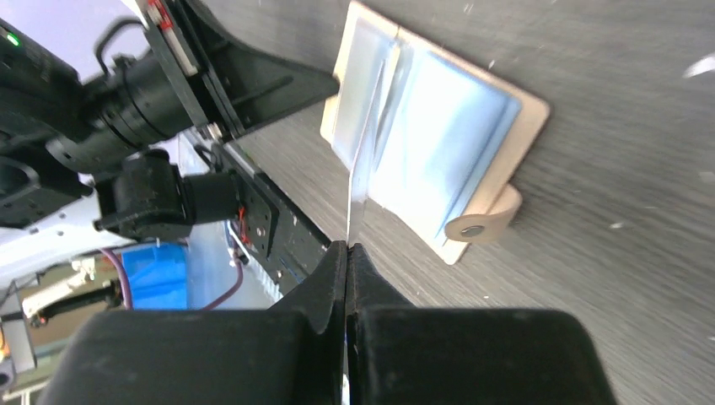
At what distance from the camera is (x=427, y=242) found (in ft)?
0.75

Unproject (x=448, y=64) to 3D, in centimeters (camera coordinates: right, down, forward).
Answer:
(5.1, -7.7, 19.5)

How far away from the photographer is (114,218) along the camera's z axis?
1.161 feet

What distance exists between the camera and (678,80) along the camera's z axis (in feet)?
0.42

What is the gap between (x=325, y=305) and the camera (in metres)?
0.08

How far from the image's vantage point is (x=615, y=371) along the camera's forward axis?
0.515 feet

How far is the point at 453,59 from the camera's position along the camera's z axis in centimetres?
19.6

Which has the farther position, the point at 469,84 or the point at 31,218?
the point at 31,218

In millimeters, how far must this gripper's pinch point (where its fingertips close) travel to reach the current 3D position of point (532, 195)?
97

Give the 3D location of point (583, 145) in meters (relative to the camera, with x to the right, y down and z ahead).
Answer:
(0.099, -0.026, 0.155)

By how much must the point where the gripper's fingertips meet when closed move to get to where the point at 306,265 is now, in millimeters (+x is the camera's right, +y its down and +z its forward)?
(-44, 40, 217)

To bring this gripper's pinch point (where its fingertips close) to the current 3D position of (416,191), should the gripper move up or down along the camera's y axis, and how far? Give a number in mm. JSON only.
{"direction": "up", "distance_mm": 28}

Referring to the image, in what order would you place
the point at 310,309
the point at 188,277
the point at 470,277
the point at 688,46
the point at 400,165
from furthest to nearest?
the point at 188,277
the point at 400,165
the point at 470,277
the point at 688,46
the point at 310,309

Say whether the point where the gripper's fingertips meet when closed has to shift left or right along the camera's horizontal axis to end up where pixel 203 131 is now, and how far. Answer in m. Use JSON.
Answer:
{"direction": "left", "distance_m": 0.097}

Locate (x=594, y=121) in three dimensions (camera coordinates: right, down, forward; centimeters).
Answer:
(10.1, -3.6, 15.0)

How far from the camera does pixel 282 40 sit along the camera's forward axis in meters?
0.34

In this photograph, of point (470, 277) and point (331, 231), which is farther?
point (331, 231)

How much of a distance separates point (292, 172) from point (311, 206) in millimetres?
44

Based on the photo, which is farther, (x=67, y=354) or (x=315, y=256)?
(x=315, y=256)

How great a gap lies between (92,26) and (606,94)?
651 mm

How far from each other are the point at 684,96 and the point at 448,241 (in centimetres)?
12.3

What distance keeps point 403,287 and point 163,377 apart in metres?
0.24

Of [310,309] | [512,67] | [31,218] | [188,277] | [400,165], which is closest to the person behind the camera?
[310,309]

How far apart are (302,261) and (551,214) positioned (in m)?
0.25

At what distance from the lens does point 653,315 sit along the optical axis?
0.14 m

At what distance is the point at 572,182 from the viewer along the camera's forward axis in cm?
16.1

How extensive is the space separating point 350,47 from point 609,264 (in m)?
0.20
